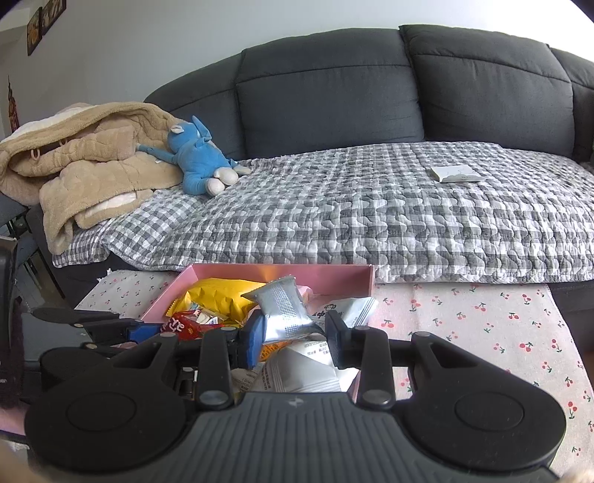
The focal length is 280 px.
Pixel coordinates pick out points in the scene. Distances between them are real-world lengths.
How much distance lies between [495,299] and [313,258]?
239 millimetres

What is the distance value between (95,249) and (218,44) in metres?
0.96

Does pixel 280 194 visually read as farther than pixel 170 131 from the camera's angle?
No

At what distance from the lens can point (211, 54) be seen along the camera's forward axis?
3.063ft

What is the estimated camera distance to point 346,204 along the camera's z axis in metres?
0.39

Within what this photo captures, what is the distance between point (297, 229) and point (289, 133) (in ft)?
1.65

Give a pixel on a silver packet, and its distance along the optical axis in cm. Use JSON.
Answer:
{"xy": [283, 310], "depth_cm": 14.3}

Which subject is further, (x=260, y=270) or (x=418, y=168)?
(x=418, y=168)

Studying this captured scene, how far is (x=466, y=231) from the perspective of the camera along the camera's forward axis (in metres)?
0.29

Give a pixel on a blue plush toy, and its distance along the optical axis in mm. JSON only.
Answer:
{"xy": [196, 159], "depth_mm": 695}

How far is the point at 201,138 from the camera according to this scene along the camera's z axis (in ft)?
2.31

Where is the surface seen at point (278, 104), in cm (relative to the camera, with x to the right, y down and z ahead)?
(-5.0, -45.4, 76.2)

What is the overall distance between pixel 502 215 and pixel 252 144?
749 mm

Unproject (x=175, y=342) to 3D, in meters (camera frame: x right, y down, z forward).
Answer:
(-0.041, 0.031, 0.086)

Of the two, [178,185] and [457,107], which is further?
[178,185]

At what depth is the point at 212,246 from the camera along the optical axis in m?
0.42

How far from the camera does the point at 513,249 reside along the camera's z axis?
0.27 meters

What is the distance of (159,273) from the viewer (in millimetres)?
460

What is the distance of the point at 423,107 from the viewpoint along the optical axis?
67.9 cm
